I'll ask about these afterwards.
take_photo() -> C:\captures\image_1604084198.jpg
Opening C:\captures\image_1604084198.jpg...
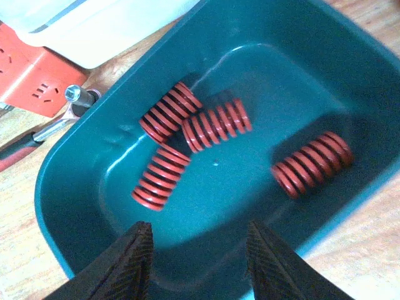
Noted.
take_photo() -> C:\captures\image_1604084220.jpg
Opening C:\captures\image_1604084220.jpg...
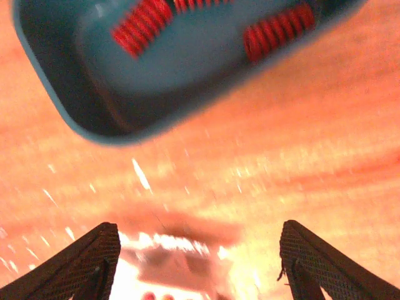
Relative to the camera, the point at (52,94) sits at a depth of 170 millimeters.
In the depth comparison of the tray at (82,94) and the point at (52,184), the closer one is the tray at (82,94).
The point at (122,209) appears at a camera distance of 229 millimeters.
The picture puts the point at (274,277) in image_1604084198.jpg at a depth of 67 millimeters.
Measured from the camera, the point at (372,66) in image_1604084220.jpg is 211 millimeters away.
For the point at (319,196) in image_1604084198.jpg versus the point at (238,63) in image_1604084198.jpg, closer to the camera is the point at (319,196) in image_1604084198.jpg.
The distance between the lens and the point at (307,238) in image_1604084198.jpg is 135 millimeters.
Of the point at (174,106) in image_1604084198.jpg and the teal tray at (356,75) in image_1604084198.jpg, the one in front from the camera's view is the teal tray at (356,75) in image_1604084198.jpg.
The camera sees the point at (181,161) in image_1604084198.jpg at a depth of 198 millimeters.
